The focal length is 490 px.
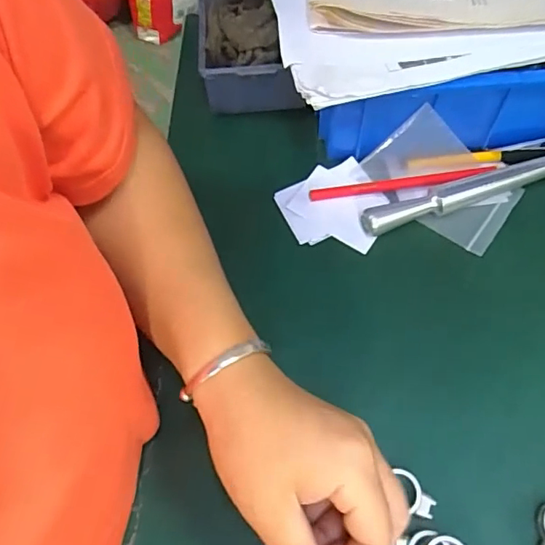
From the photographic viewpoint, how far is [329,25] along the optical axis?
0.369 metres

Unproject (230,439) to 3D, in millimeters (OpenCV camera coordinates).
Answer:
(-20, 78, 236)

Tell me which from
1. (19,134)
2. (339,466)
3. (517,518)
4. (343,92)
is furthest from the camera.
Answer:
(343,92)

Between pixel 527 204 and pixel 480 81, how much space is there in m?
0.111

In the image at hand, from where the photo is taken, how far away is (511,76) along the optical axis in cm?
34.9

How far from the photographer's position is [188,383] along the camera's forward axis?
0.828 feet

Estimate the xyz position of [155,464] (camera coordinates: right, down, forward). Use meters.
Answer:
(-0.072, 0.118, 0.312)

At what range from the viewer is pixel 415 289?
0.367 meters

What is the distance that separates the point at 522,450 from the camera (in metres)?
0.308

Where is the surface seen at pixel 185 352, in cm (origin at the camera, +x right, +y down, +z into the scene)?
(-4.4, 4.0, 25.4)

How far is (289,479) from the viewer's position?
22.5 centimetres

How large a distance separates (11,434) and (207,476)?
5.94 inches

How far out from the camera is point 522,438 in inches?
12.27

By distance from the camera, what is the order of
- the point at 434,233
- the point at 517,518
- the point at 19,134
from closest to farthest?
the point at 19,134
the point at 517,518
the point at 434,233

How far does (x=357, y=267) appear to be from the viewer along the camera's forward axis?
377mm

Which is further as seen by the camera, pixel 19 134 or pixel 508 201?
pixel 508 201

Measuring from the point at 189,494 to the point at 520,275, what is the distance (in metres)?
0.277

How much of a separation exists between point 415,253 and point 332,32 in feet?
0.599

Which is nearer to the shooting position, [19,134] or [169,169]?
[19,134]

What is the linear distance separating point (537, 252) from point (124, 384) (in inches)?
12.38

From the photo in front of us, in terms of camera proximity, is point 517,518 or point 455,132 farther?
point 455,132

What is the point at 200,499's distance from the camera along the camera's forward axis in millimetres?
301

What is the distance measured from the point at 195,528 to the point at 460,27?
386 mm
